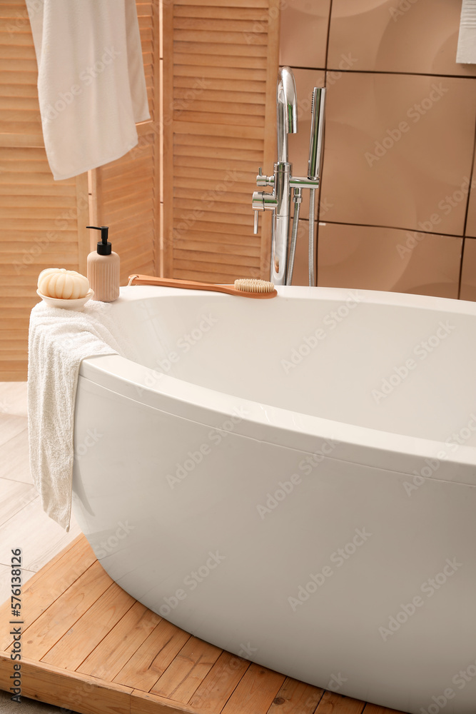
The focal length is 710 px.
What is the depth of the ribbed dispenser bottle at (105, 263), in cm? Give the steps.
Endpoints: (102, 226), (104, 301)
Real span ≈ 19.1 cm
Span in the image = √((104 - 102)² + (301 - 226)²) = 75 px
Depth = focal length × real span / span in the image = 710 × 19.1 / 75 = 180.8 cm
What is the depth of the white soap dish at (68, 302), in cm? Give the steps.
Endpoints: (37, 294), (93, 292)
Real span ≈ 13.3 cm
Span in the image = √((93 - 37)² + (294 - 292)²) = 56 px
Depth = focal length × real span / span in the image = 710 × 13.3 / 56 = 168.6 cm
